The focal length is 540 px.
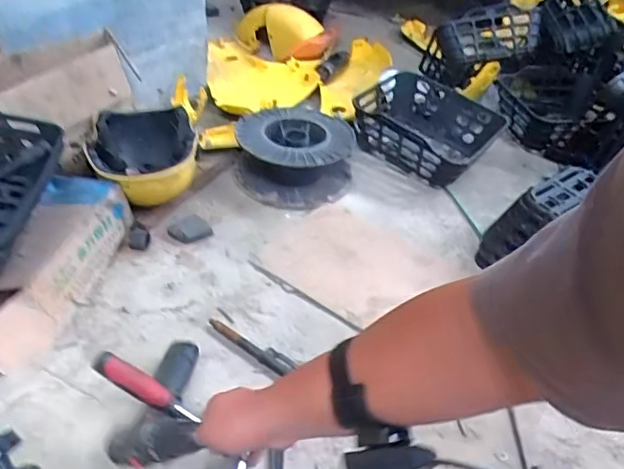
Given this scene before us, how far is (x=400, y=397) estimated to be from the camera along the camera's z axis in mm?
416

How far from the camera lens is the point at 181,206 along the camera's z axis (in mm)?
1088

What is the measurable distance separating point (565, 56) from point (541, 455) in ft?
3.986

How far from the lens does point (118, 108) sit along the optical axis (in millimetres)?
1152

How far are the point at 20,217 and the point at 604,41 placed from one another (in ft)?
5.049

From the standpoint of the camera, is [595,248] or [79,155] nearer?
[595,248]

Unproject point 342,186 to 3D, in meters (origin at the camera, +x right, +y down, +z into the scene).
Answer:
(0.067, -0.104, 1.179)

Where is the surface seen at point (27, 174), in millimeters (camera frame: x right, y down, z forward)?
(-499, -106, 946)

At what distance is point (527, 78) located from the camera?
1.564 m

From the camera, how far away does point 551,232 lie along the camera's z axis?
12.90 inches

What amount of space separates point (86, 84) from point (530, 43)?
1.208m

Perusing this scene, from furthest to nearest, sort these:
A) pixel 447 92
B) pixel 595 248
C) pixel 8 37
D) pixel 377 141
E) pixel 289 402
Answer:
1. pixel 447 92
2. pixel 377 141
3. pixel 8 37
4. pixel 289 402
5. pixel 595 248

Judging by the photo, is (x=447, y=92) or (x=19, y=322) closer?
(x=19, y=322)

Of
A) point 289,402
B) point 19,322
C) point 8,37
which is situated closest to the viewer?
point 289,402

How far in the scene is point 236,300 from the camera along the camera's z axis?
0.935 metres

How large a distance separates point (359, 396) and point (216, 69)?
4.375 feet

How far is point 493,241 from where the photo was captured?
1018 millimetres

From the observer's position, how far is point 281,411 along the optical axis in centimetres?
47.7

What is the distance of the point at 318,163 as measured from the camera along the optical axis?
1102 mm

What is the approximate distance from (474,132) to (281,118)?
20.66 inches

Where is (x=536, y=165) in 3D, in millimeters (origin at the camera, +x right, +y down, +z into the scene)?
(564, -172, 1358)

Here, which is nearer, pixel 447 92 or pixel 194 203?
pixel 194 203

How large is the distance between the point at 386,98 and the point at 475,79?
309 mm
